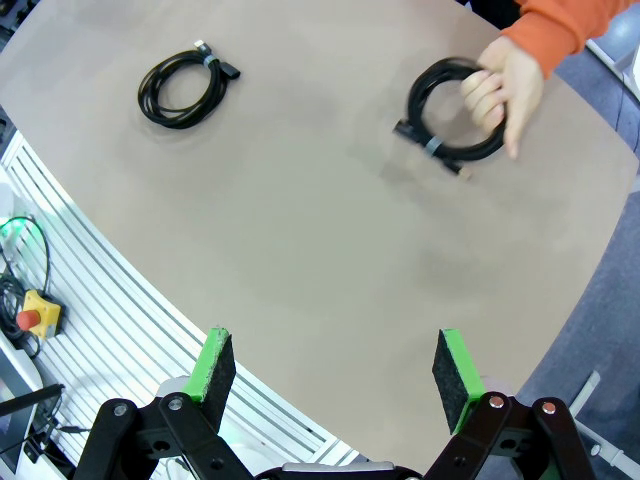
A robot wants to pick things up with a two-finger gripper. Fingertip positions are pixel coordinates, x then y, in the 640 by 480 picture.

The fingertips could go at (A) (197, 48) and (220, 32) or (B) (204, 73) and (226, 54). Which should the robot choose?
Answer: B

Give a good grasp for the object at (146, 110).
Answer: [[146, 126], [170, 103]]

